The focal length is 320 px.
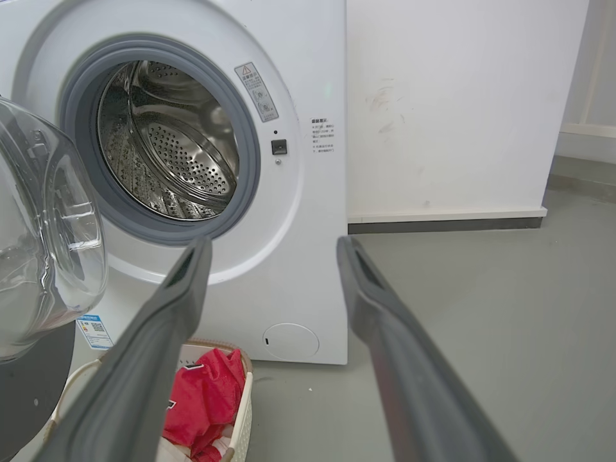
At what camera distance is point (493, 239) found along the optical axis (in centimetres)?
110.6

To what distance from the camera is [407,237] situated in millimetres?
1161

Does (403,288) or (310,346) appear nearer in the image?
(310,346)

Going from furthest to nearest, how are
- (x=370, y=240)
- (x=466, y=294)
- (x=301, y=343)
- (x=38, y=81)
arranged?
(x=370, y=240) → (x=466, y=294) → (x=301, y=343) → (x=38, y=81)

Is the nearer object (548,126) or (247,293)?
(247,293)

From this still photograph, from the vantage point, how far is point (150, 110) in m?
0.808

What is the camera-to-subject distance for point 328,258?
538 mm

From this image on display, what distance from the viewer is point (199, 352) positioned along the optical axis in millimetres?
580

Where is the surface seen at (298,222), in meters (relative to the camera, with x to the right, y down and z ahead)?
(-0.017, -0.014, 0.507)

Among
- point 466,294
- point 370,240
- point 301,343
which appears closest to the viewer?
point 301,343

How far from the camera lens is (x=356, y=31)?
88.1 centimetres

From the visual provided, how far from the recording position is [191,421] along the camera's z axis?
47.4cm

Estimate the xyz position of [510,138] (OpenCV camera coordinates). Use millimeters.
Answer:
(594, -273, 1003)

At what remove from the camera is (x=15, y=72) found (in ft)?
1.379

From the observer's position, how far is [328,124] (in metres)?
0.433

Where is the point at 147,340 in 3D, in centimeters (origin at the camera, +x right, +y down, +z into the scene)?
(-3.8, 2.6, 7.2)

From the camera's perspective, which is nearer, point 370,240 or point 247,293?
point 247,293

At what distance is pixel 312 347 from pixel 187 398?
0.261 m

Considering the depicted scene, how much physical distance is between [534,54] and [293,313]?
924 millimetres

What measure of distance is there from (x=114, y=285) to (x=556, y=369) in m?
0.892

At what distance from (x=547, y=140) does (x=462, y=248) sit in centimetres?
39.0

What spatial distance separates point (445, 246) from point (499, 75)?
511mm

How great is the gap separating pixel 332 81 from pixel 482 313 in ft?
2.245
